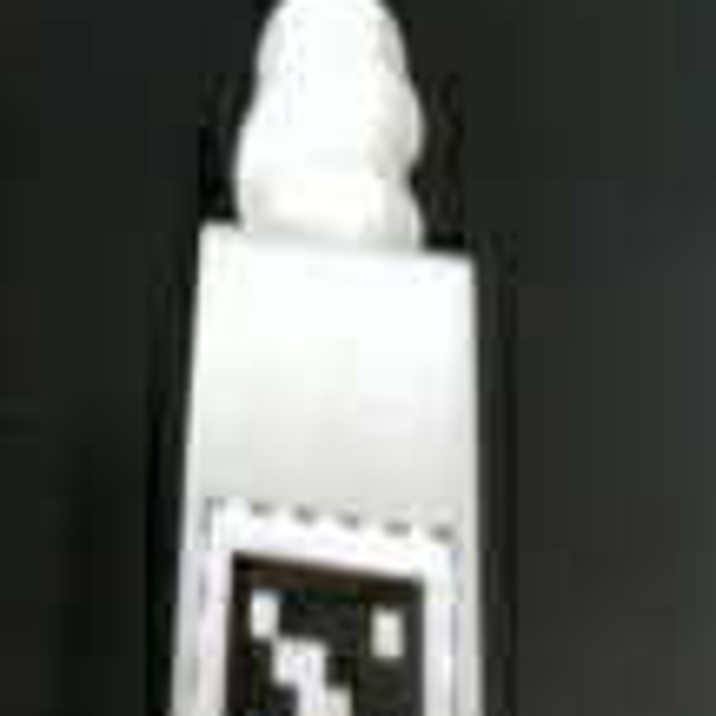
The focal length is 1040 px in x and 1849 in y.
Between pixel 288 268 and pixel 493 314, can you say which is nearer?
pixel 288 268

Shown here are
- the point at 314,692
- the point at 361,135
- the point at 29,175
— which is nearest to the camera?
the point at 314,692

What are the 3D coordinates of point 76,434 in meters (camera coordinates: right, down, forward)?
(-0.038, 0.006, 0.138)

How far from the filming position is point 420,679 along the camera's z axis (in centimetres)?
10.2

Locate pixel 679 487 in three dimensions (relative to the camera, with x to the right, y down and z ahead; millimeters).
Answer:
(43, 10, 147)

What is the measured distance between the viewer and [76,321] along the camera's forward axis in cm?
14.2

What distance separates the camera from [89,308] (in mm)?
143

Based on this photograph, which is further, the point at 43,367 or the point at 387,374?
the point at 43,367

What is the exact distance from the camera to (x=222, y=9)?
0.160m

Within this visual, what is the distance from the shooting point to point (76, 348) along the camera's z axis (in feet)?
0.463

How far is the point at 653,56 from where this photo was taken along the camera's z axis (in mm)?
167

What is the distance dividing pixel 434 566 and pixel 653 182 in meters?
0.071

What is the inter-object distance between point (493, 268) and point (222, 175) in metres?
0.040

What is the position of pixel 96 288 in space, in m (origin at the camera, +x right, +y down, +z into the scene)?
(-0.037, -0.006, 0.144)

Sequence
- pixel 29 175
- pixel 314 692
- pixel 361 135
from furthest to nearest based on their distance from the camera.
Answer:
pixel 29 175, pixel 361 135, pixel 314 692

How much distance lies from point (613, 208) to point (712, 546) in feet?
0.103

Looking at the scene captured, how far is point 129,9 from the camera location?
0.158 metres

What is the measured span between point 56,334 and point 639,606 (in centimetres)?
8.1

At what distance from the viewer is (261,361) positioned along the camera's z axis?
11.0 centimetres

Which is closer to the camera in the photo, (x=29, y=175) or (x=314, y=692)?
(x=314, y=692)

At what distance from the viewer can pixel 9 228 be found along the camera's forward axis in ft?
0.476

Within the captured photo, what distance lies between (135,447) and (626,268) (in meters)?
0.072

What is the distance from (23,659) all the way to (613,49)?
0.335ft
